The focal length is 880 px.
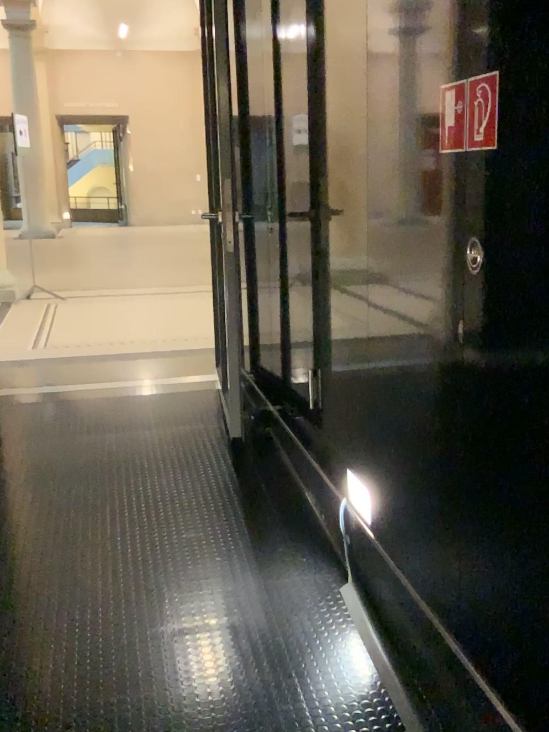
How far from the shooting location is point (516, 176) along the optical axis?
1.66 m

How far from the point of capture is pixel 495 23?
1.68 meters

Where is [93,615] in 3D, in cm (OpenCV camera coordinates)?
(-57, 79, 283)

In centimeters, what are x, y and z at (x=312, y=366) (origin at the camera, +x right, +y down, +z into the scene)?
(18, 0, 420)

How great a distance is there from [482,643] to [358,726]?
17.5 inches

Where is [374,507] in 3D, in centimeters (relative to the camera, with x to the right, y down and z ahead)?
(33, 46, 288)

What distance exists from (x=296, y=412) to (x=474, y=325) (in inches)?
93.4

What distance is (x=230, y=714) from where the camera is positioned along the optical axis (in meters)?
2.35

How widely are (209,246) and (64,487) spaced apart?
4.91ft

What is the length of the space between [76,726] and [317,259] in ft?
7.75

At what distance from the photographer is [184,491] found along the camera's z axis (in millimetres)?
3815

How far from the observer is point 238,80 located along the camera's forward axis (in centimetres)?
445

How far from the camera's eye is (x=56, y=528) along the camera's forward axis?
344cm

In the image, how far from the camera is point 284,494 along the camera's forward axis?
12.4 feet

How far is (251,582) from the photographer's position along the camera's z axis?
9.92 feet

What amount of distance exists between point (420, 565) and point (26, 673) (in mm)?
1157

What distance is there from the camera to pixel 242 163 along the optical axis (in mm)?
4521
